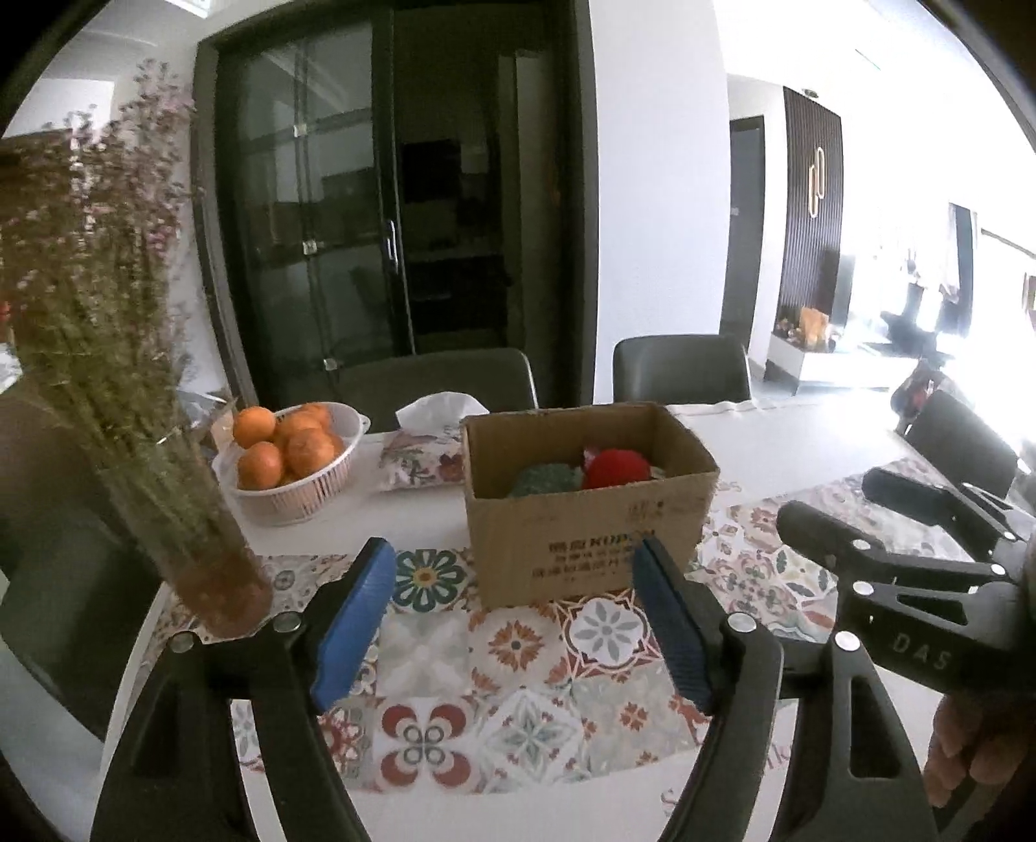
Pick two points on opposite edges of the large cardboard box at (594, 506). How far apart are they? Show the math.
Real size ≈ 20.3 cm
Edge pixels: (581, 407), (605, 590)
Size in pixels = √((605 - 581)² + (590 - 407)²) = 185 px
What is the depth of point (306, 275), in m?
1.340
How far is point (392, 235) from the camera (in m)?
1.300
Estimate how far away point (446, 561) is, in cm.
45.5
